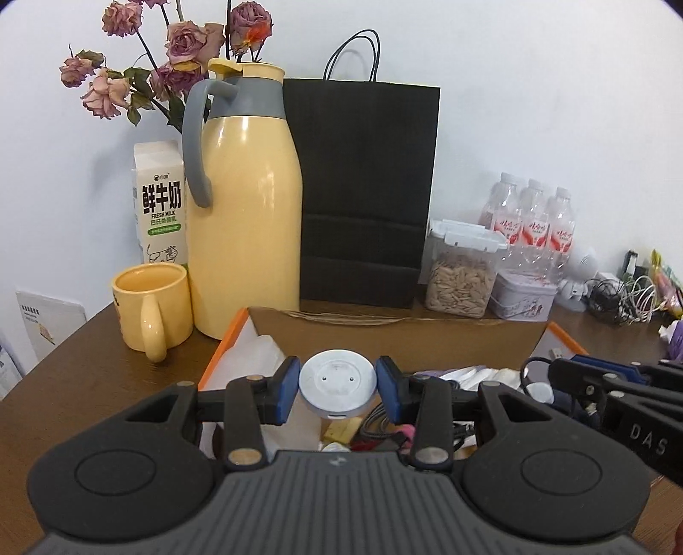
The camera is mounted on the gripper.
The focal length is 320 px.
Determine whether the white disc located at (337,386) is located at a distance greater than 9.7 cm from the camera. Return a boolean.
true
For this photo, is pixel (285,98) or the box located at (435,342) closer to the camera?
the box located at (435,342)
Based on this photo, what's the distance between the white disc located at (337,386) and pixel (118,89), in centimeters?
roughly 44.5 cm
Verify: the mug located at (149,305) has smaller depth from the camera than pixel (367,65). Return a boolean.
true
How far is pixel (152,93) away from the mug located at (149,305), in centimeters?
roughly 35.1 cm
